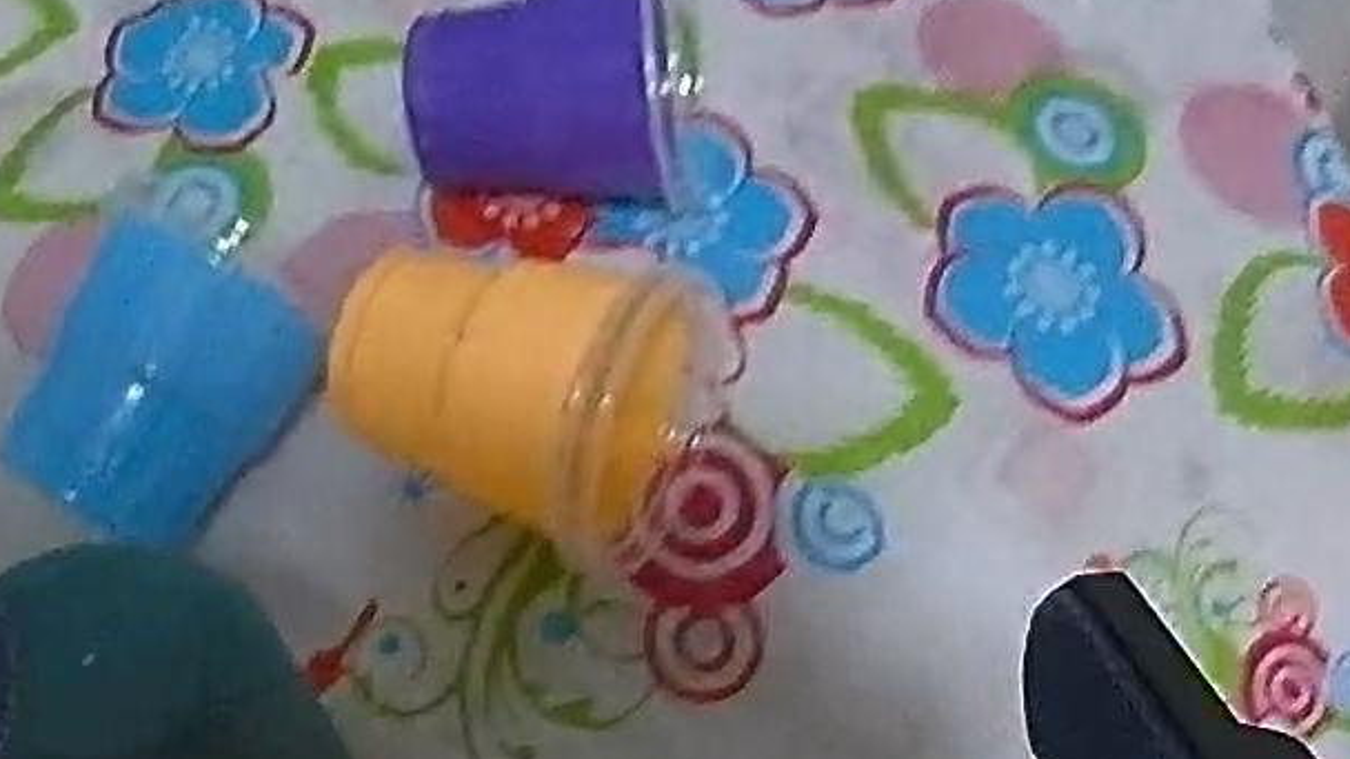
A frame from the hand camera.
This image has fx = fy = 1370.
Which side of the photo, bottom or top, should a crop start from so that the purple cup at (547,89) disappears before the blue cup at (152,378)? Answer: top
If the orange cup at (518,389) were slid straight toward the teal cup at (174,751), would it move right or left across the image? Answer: left
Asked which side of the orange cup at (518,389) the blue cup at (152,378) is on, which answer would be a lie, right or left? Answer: right
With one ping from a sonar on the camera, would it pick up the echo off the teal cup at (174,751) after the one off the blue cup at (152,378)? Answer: no
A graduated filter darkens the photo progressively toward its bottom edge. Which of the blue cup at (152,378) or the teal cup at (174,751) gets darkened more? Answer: the teal cup
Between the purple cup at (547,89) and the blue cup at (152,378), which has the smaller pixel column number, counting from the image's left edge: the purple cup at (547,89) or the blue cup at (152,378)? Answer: the blue cup
